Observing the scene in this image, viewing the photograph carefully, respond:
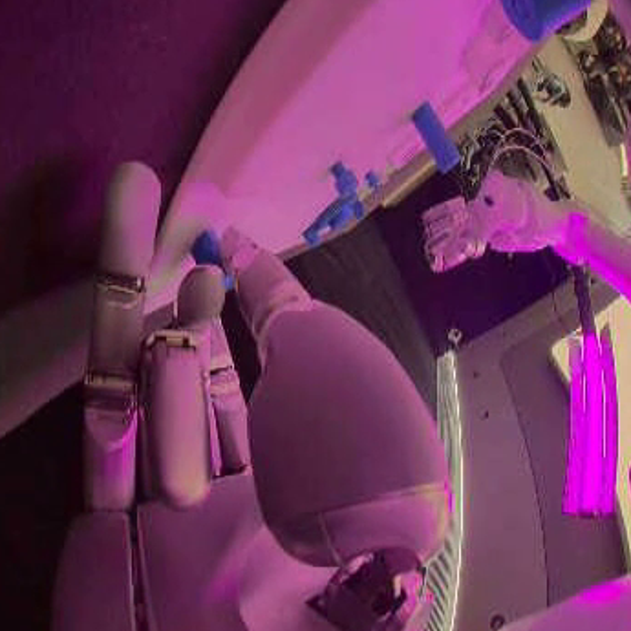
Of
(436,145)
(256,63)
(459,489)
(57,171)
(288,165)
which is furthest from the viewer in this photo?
(459,489)

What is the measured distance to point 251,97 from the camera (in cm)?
6.1

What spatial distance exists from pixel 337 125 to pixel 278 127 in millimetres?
35

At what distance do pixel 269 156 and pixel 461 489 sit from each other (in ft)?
7.238

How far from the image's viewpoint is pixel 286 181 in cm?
10.5

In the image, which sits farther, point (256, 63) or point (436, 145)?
point (436, 145)

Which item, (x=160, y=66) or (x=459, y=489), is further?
(x=459, y=489)

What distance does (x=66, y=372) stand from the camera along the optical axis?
12.0cm

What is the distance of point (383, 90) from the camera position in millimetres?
85

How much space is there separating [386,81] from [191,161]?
78 millimetres

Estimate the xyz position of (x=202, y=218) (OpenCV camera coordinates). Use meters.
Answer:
(-0.052, -0.037, 0.104)

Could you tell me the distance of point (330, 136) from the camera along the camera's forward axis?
9.5cm

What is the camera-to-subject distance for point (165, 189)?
0.255ft

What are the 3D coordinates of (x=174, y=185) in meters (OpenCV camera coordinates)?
(-0.053, -0.042, 0.081)

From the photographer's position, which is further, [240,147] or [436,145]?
[436,145]

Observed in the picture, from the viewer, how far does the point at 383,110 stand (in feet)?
0.337

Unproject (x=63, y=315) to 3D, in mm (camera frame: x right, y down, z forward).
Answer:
(-119, -2, 76)

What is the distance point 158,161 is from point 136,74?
0.031 m

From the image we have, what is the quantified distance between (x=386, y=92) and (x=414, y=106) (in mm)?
51

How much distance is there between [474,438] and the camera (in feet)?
6.099

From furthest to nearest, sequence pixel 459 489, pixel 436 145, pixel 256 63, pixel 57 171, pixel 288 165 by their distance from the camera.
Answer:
pixel 459 489
pixel 436 145
pixel 288 165
pixel 256 63
pixel 57 171

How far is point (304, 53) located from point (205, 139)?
39 millimetres

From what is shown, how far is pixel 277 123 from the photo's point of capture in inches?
2.52
